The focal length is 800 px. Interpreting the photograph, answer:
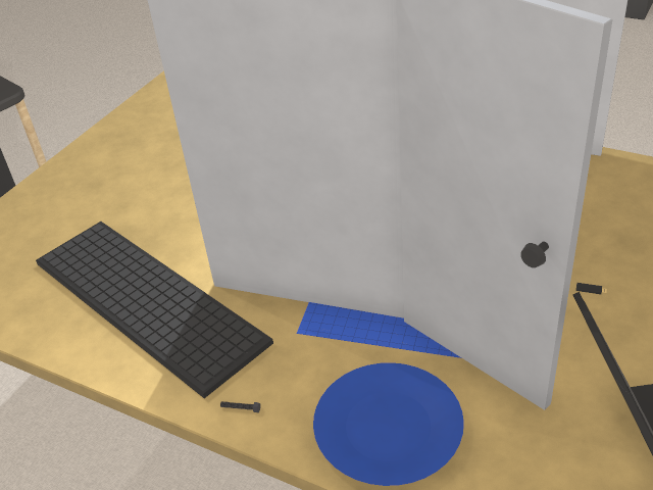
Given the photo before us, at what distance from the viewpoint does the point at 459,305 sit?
104.7 centimetres

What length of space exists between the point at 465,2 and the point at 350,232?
15.58 inches

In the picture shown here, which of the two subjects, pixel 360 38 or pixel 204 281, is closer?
pixel 360 38

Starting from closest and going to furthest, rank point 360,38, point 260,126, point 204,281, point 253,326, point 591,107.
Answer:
point 591,107 → point 360,38 → point 260,126 → point 253,326 → point 204,281

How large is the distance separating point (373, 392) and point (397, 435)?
0.245ft

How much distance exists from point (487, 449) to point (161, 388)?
44.5 cm

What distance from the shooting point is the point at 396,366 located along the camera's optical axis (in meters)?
1.087

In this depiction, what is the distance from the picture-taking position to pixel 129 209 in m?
1.431

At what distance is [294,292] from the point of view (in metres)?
1.212

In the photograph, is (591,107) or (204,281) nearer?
(591,107)

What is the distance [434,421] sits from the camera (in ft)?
3.363

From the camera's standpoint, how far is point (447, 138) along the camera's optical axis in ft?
2.957

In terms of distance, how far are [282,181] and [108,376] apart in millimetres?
372

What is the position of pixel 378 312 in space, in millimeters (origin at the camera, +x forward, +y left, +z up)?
(1184, -76, -100)

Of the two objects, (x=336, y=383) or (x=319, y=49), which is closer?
(x=319, y=49)

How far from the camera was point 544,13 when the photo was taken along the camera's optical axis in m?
0.725

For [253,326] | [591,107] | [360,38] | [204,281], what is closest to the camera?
[591,107]

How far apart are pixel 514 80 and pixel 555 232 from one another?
172 mm

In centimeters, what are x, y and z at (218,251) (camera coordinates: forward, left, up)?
(120.5, 16.1, -1.0)

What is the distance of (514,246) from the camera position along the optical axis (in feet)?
2.990

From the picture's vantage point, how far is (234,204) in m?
1.131

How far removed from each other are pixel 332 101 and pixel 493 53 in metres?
0.238

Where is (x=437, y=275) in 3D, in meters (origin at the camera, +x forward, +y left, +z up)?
(1.048, -0.144, -0.039)
